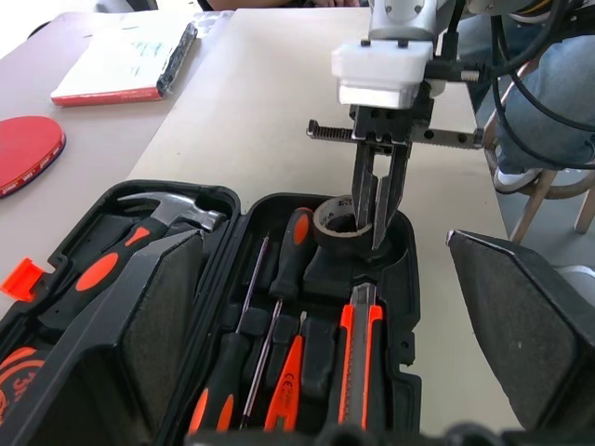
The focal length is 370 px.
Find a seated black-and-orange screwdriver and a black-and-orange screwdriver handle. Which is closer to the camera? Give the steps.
Seated black-and-orange screwdriver: pixel (282, 415), depth ~ 21.1 cm
Black-and-orange screwdriver handle: pixel (99, 274), depth ~ 27.5 cm
Comparison: 21.1 < 27.5
Closer: seated black-and-orange screwdriver
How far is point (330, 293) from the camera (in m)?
0.261
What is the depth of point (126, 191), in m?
0.337
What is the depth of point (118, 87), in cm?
47.5
